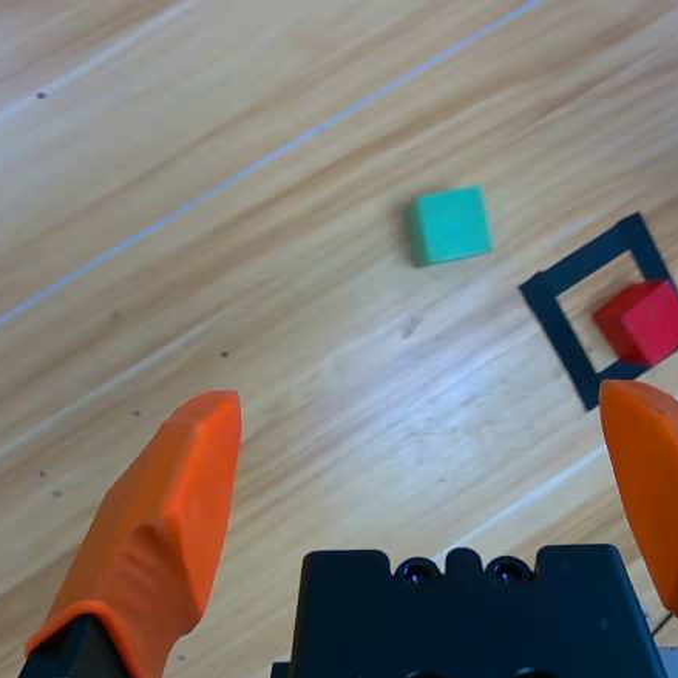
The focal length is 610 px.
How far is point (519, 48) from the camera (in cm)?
39.5
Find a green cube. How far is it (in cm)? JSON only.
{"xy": [445, 223], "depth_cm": 36.0}
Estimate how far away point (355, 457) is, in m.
0.409
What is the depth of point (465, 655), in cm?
6.6
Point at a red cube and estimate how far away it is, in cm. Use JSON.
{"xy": [644, 320], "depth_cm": 38.5}
